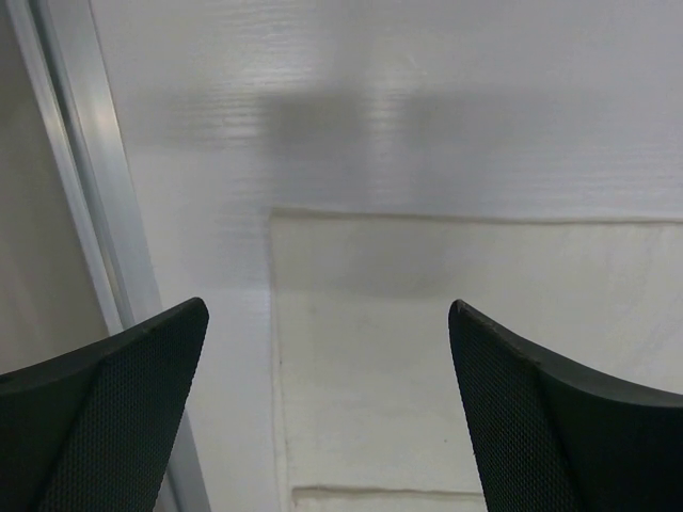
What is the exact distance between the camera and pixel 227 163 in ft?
0.674

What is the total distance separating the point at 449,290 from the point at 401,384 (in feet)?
0.229

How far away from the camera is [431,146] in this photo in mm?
202

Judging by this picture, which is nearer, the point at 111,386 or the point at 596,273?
the point at 111,386

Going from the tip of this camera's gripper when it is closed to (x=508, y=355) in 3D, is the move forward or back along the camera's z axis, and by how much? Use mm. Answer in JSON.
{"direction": "back", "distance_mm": 55}

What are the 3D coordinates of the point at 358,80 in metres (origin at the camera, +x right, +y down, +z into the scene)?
(0.008, -0.082, 0.190)

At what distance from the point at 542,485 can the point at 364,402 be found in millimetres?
196

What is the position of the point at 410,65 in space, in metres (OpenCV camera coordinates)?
(0.031, -0.088, 0.188)

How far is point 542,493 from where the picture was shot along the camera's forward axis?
78 millimetres

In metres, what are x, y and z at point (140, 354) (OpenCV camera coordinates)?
(-0.049, 0.023, 0.101)

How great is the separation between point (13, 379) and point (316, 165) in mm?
153

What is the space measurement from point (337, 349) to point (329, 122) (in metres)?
0.129

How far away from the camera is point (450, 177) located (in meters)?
0.208

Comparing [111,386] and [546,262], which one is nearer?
[111,386]

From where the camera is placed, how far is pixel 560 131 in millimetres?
199

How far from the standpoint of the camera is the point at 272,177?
8.20 inches

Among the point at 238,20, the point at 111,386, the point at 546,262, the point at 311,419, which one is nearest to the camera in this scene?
the point at 111,386

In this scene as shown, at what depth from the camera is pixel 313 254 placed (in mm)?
225

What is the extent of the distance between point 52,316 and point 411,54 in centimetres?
24.2

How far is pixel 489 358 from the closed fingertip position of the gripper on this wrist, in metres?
0.062

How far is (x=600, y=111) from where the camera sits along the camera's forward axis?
195mm

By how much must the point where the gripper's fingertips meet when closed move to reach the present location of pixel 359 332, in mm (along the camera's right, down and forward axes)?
(16, 25, 95)

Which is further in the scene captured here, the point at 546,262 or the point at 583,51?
the point at 546,262

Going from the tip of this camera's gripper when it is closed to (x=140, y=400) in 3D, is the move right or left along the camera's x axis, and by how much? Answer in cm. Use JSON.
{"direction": "left", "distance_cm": 4.3}

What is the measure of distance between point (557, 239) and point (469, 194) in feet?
0.183

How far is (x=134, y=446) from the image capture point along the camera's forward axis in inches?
3.87

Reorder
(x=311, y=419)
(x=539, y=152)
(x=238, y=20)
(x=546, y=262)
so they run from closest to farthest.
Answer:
(x=238, y=20)
(x=539, y=152)
(x=546, y=262)
(x=311, y=419)
